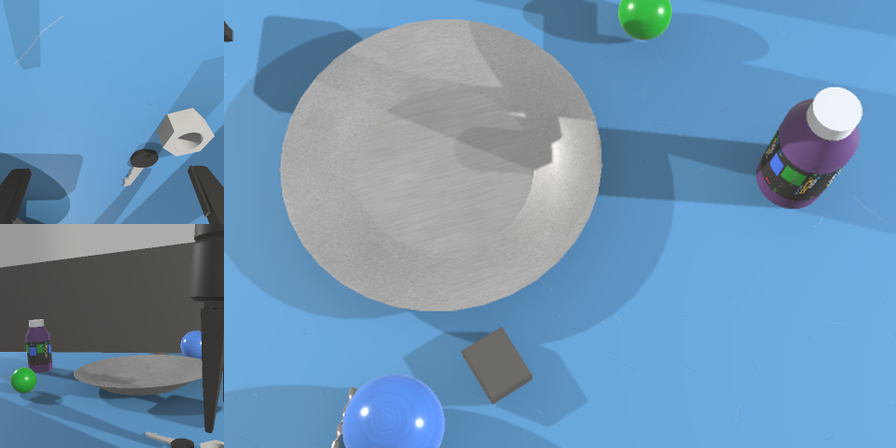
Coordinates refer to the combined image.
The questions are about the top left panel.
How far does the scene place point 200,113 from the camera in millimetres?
114

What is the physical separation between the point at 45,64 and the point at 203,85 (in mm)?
79

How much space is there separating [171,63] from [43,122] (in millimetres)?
75

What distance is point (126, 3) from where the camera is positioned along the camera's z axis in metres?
0.070

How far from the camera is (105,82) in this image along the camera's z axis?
93mm

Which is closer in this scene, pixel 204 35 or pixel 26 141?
pixel 204 35

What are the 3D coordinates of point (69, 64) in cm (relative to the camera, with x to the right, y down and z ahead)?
(-1.9, -2.1, 8.5)

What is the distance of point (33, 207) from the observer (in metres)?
0.188

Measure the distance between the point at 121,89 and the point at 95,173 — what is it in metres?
0.084

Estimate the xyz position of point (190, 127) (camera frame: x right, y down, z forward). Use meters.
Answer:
(0.042, 0.008, 0.102)

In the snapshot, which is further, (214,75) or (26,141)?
(26,141)

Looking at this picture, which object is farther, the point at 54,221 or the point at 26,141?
the point at 54,221

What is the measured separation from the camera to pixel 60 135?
117 millimetres

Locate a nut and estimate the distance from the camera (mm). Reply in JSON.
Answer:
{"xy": [181, 127], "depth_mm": 103}

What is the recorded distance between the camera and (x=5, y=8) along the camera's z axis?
2.66 inches

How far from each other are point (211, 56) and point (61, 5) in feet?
0.223

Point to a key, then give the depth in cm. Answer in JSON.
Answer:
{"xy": [140, 163], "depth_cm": 14.2}

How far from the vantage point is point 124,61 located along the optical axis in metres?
0.086

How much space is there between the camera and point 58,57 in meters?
0.082
